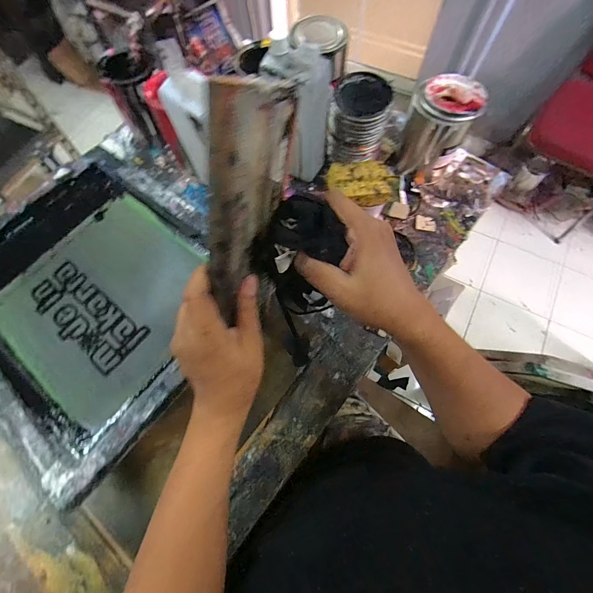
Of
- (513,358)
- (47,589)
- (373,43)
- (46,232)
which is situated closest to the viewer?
(47,589)

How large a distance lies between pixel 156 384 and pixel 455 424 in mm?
366

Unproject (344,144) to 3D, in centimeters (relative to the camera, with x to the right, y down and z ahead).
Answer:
(8.7, -27.4, 55.3)

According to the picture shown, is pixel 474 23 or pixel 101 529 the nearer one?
pixel 101 529

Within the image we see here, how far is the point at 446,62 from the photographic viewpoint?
1570mm

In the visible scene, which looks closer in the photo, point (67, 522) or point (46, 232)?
point (67, 522)

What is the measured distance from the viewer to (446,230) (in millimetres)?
581

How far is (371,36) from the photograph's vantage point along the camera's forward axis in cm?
176.4

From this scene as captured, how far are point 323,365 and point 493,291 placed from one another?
1.362 meters

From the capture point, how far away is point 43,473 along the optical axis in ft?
1.242

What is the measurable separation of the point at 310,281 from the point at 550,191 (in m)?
1.841

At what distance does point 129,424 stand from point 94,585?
20.8 cm

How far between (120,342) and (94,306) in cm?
8.7

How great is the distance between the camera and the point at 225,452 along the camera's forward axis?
29.8cm

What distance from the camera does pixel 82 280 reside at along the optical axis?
539 millimetres

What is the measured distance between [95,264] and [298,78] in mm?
456

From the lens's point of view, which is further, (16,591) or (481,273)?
(481,273)

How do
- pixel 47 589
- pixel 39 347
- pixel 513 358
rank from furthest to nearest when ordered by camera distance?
pixel 513 358, pixel 39 347, pixel 47 589

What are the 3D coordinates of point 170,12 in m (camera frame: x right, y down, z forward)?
(-0.218, -0.491, 0.529)

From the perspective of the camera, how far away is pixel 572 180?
143.8 centimetres

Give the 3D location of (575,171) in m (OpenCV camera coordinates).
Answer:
(1.254, -0.563, 1.379)

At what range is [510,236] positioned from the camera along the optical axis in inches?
61.70

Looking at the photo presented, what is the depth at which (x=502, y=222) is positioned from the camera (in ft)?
5.075
